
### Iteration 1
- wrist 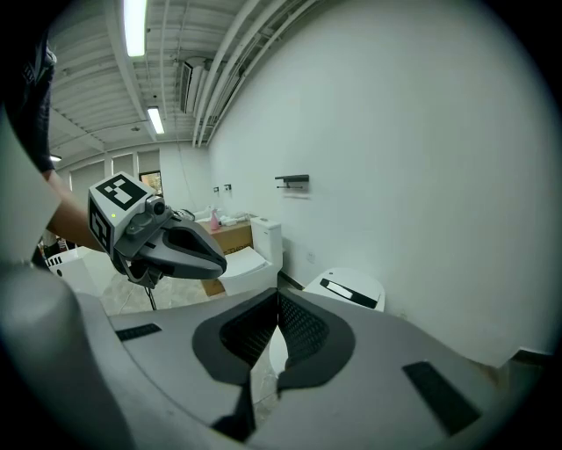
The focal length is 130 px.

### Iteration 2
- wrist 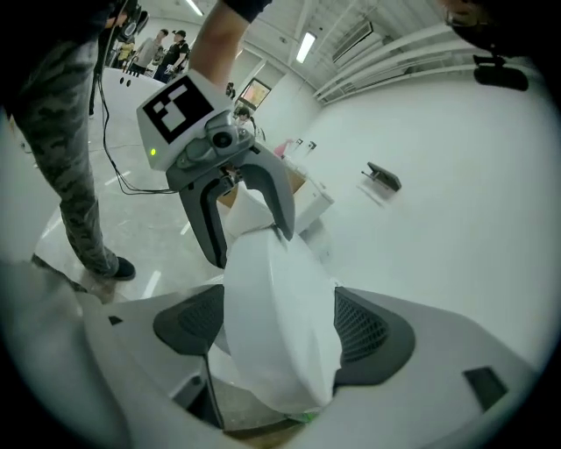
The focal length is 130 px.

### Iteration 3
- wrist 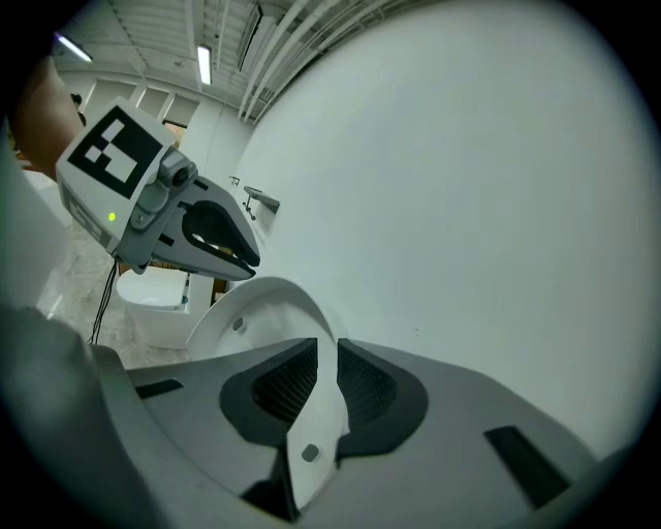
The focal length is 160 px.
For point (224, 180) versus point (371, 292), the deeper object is point (224, 180).
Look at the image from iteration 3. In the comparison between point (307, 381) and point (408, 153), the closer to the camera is point (307, 381).
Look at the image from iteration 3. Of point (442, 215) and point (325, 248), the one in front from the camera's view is point (442, 215).
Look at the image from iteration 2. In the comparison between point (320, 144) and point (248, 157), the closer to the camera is point (248, 157).
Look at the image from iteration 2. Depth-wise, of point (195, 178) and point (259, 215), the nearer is point (195, 178).
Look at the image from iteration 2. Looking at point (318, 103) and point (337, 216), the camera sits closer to point (337, 216).
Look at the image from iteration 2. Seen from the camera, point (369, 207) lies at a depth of 759 millimeters.
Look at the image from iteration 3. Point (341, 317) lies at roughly 257 millimeters from the camera.
